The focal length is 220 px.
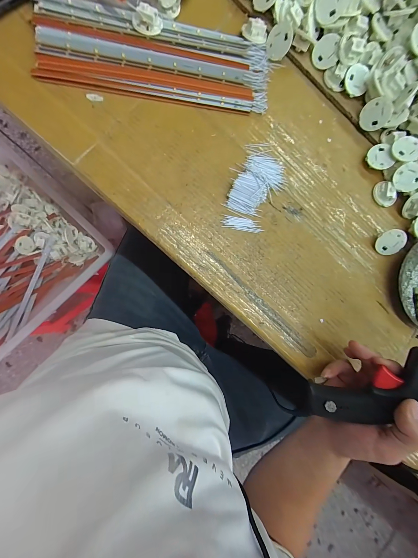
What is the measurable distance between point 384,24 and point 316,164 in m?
0.215

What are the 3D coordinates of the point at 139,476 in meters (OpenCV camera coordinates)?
(-0.058, 0.165, 0.188)

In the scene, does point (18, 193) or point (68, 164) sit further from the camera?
point (18, 193)

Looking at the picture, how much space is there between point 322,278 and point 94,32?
445mm

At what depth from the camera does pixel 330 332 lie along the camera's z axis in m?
0.324

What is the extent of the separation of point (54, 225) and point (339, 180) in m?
0.595

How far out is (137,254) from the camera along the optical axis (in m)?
0.593

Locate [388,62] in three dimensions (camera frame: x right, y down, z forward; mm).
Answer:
(258, -311, 323)

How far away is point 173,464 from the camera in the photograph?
0.695 ft

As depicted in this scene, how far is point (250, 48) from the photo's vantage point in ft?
1.057

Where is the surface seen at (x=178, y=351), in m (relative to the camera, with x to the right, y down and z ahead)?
(-0.054, 0.128, 0.399)

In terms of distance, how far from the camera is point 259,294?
0.309m

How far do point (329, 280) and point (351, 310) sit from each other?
0.058m

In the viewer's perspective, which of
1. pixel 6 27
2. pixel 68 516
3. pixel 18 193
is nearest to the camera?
pixel 68 516

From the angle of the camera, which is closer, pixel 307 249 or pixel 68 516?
pixel 68 516

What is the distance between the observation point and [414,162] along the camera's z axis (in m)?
0.329

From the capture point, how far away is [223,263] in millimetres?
304

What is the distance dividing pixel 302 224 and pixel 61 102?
1.166 ft

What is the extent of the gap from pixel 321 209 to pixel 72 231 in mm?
527

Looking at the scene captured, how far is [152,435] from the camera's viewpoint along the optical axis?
0.241 m

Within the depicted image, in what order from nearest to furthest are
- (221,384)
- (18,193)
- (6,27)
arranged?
1. (6,27)
2. (221,384)
3. (18,193)

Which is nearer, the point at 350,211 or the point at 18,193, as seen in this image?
the point at 350,211

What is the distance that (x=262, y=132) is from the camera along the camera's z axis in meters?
0.327
